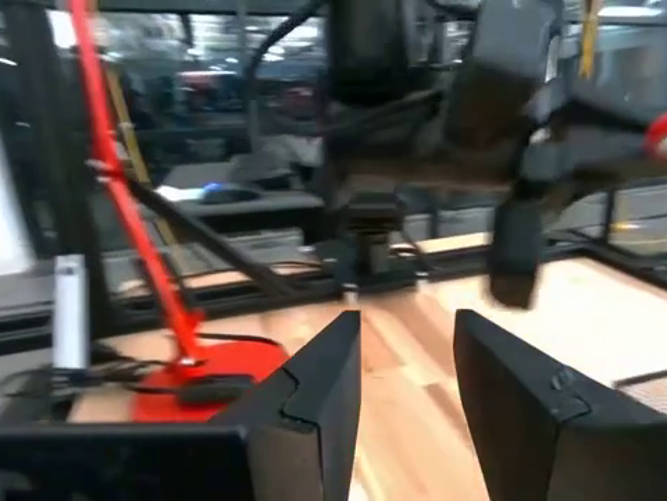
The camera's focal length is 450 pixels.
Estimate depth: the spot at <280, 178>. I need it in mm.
1024 millimetres
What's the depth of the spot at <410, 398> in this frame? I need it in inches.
16.5 inches
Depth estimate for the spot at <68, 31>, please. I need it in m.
0.460 metres
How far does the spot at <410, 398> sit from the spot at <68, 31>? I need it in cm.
48.8 centimetres
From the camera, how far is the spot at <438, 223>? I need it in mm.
2839 millimetres
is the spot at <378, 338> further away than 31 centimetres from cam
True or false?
true
